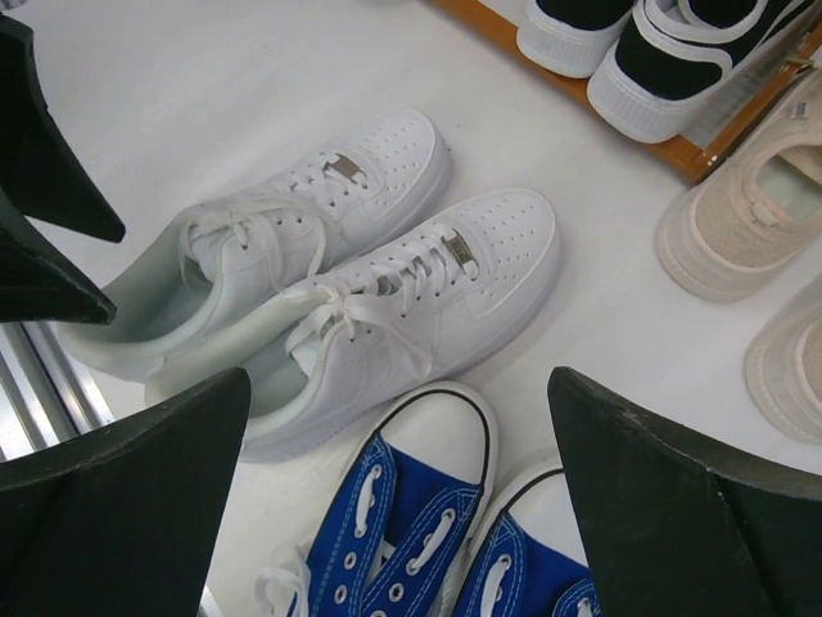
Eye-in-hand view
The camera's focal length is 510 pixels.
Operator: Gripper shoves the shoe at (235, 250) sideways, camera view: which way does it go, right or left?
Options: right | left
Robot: left
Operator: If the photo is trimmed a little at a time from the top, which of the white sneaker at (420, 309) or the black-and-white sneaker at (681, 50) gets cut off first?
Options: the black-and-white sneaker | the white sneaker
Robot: the black-and-white sneaker
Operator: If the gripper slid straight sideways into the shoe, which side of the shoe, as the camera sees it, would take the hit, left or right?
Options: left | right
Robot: right
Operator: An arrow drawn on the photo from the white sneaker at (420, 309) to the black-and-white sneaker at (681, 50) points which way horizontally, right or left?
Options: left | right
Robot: right
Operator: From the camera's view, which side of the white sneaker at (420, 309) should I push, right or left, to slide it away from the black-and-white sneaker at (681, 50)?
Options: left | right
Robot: right
